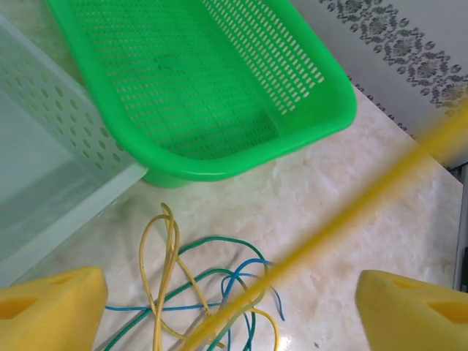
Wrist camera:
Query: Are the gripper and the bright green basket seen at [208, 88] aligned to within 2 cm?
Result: Nope
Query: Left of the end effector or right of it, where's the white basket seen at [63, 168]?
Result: Left
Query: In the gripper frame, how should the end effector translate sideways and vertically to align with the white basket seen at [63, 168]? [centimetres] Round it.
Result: Left 14 cm, down 3 cm
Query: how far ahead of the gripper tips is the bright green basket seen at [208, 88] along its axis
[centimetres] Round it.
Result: ~30 cm
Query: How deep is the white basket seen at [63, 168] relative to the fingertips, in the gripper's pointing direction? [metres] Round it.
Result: ~0.15 m
